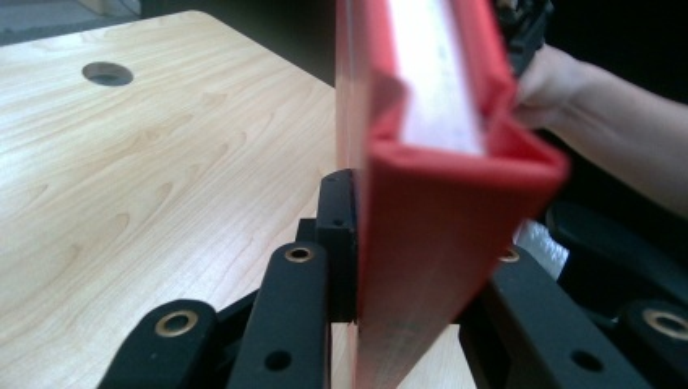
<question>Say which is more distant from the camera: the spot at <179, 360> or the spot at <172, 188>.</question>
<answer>The spot at <172, 188>.</answer>
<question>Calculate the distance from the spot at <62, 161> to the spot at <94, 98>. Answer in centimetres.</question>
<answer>10.0 cm.</answer>
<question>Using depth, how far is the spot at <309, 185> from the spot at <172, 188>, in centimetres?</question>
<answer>14.0 cm.</answer>
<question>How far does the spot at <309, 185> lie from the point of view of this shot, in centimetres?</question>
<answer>40.0 cm.</answer>
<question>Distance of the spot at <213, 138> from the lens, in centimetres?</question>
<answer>39.3 cm.</answer>
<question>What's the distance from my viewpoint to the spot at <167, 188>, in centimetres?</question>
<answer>32.5 cm.</answer>
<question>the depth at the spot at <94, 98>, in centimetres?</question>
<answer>37.0 cm.</answer>
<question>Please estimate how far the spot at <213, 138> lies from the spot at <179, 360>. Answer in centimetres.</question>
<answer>37.2 cm.</answer>
